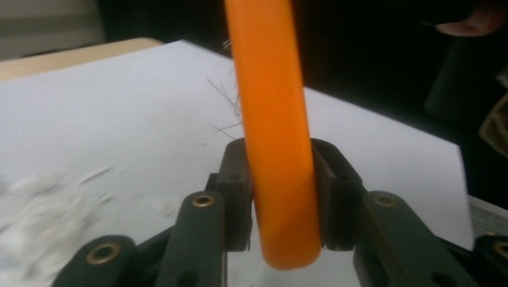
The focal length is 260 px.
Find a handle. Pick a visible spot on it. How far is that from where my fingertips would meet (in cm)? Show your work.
Where the fingertips would meet: at (276, 160), depth ≈ 11.4 cm
Handle: at (272, 120), depth ≈ 8.4 cm
Forward = object depth - fingertip depth = 8.4 - 11.4 = -3.0 cm
Right of the fingertips ≈ -0.4 cm
Down from the fingertips ≈ -1.5 cm
Distance = √(forward² + right² + down²) = √((-3.0)² + (-0.4)² + (-1.5)²) = 3.4 cm
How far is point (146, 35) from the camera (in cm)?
121.6
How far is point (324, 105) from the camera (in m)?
0.39
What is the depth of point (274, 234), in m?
0.09
